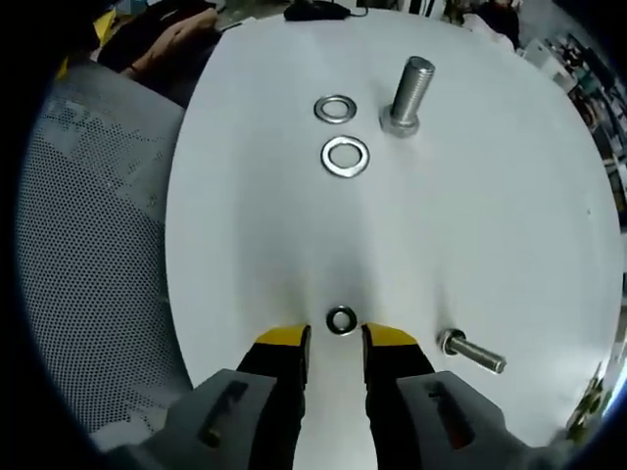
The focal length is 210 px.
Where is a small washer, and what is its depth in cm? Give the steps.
Position in the image: (341, 320)
Endpoints: (325, 320), (357, 320)
Size in pixels = 357 - 325 = 32 px
True size ~ 2.0 cm
Distance = focal length * true size / size in pixels = 210 * 2.0 / 32 = 13.1 cm
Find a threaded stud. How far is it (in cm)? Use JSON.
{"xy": [409, 90], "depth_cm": 10.5}
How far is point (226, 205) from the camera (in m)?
0.14
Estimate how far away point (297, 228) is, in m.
0.14
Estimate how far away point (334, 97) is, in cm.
16.0
